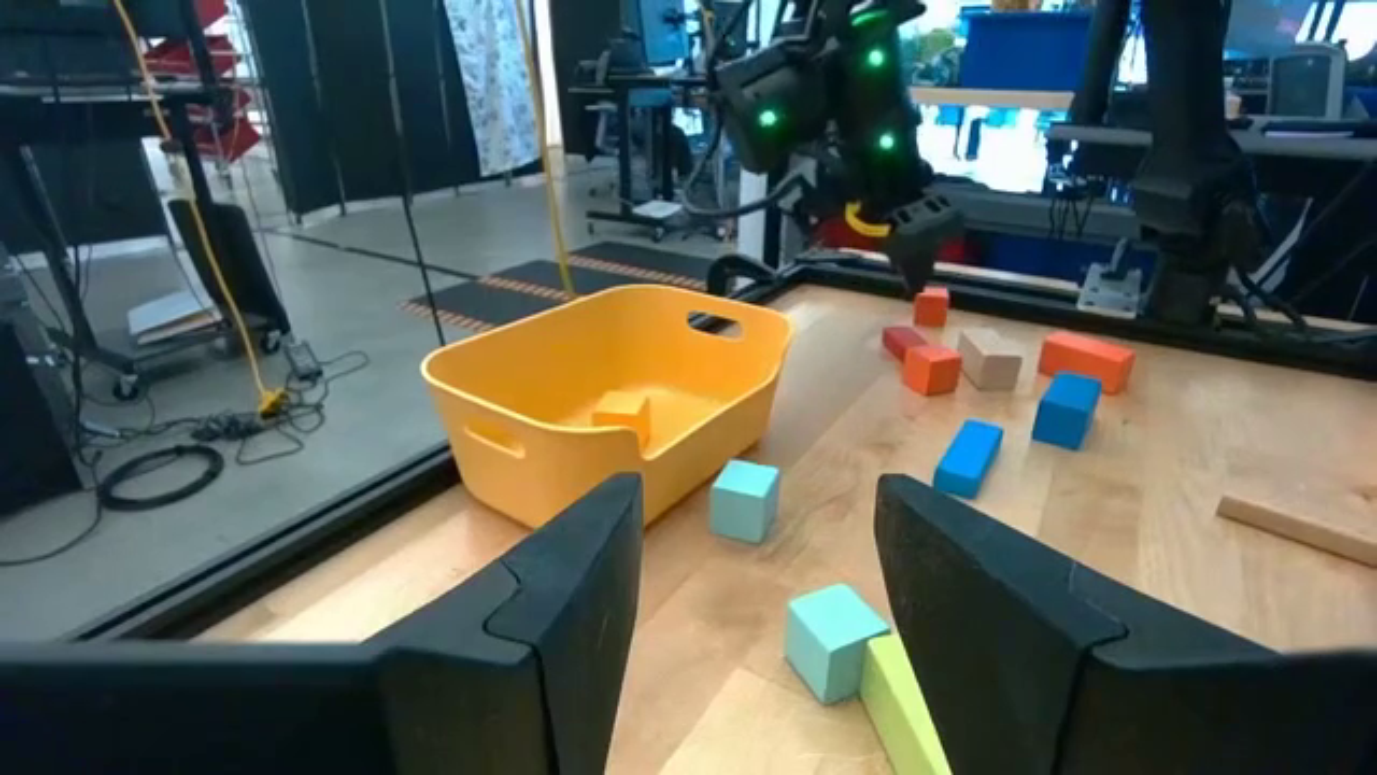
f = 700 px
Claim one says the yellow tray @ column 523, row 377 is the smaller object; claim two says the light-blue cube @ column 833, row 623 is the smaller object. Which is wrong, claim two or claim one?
claim one
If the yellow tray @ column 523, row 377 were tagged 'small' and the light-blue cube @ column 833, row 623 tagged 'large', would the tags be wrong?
yes
